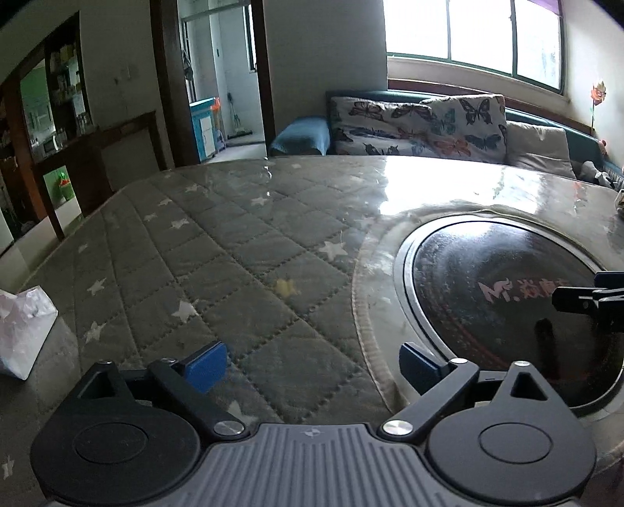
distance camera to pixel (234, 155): 305.4 cm.
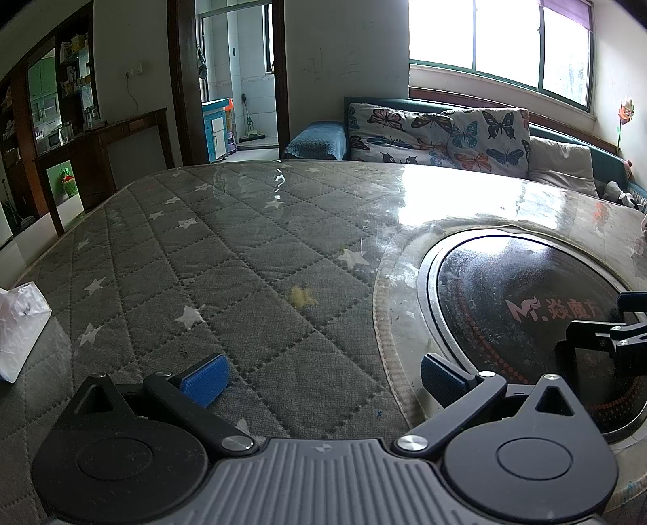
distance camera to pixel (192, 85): 176.9 cm.
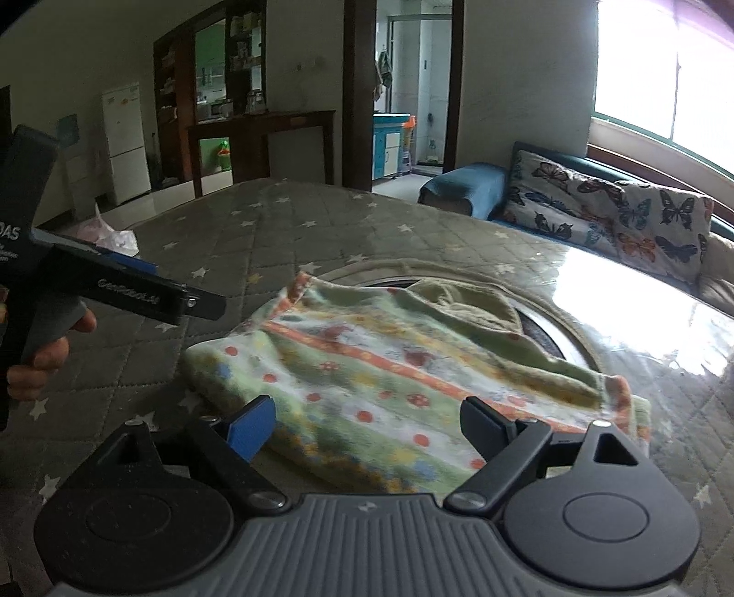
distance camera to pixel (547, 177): 142.9 cm.
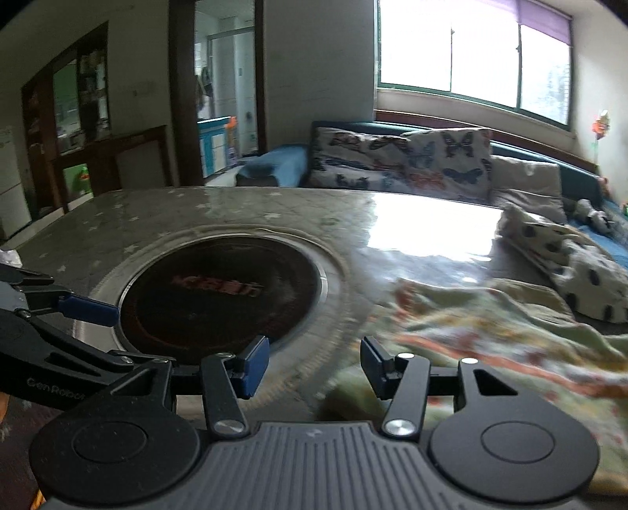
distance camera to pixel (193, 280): 31.7 cm.
